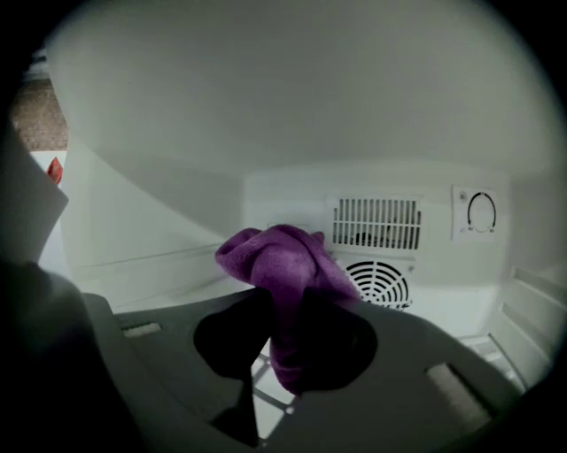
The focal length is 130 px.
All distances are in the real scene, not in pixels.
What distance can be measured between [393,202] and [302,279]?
3.91 inches

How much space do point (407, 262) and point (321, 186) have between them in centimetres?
10.8

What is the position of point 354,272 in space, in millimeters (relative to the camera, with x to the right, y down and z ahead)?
(66, 47, 115)

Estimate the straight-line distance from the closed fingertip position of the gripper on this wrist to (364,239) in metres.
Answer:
0.090

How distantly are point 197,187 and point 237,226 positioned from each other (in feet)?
0.250

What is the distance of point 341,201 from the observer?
0.119 meters

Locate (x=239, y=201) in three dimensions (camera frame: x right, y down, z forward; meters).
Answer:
(-0.064, -0.032, 0.178)

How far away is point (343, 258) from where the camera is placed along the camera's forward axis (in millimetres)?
122

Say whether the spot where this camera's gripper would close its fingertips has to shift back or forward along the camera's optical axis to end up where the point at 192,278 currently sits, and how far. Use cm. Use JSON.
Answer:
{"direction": "forward", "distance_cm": 2.7}

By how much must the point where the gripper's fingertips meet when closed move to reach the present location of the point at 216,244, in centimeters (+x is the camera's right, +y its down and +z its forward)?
(-8.4, -2.6, 5.7)

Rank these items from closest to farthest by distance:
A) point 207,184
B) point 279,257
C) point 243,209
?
point 279,257, point 207,184, point 243,209

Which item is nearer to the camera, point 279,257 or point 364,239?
point 279,257

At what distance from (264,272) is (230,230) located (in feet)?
0.365

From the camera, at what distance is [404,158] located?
8.7 centimetres

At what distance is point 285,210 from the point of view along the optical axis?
14.9cm

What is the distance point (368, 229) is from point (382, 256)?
0.092ft

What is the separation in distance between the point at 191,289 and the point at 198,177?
13.2cm

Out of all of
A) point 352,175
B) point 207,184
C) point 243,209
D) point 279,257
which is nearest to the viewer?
point 279,257

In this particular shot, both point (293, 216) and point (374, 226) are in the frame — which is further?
point (293, 216)

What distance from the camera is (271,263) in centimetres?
8.8

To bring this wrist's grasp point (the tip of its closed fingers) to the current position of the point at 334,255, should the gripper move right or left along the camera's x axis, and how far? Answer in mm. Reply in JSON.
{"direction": "right", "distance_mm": 55}

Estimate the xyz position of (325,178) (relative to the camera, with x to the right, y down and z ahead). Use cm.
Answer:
(3.8, -4.4, 12.3)

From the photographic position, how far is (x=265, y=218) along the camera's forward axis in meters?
0.163

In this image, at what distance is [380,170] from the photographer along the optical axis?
0.319 ft

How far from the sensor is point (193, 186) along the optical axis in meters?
0.127

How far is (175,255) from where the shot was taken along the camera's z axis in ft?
0.384

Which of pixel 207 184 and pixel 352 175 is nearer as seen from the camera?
pixel 352 175
